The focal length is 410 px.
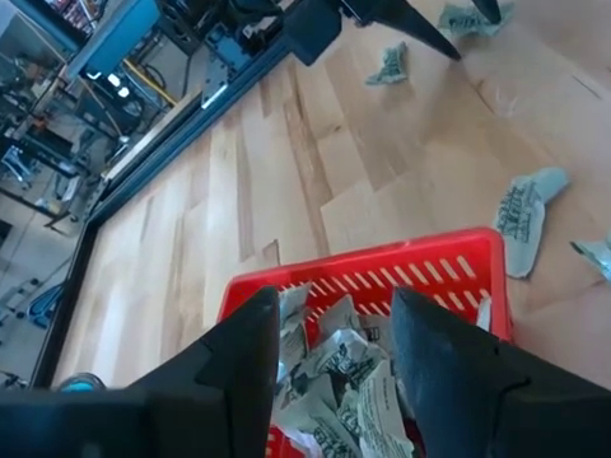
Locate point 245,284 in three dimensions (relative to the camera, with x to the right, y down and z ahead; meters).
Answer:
(-0.035, 0.031, 0.234)

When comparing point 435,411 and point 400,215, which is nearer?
point 435,411

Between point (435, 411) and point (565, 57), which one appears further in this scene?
point (565, 57)

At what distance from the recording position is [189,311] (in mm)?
368

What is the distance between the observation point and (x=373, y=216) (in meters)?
0.280

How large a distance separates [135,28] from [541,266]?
747 mm

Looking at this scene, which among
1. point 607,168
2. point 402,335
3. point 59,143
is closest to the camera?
point 402,335

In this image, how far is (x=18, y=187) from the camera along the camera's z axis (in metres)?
3.707

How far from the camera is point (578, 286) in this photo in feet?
0.584

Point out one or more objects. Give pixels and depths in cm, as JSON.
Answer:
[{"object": "red bin", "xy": [423, 258], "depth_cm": 17.1}]

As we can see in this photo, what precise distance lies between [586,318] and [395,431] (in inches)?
3.60

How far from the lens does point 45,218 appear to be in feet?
12.891

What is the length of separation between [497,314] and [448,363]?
7.1cm

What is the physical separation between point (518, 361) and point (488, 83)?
0.829 ft

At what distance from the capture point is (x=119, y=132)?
3728 mm

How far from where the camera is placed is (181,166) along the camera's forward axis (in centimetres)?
57.1

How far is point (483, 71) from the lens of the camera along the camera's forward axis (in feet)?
0.922

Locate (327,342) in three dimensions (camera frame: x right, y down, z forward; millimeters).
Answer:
(10, 54, 194)
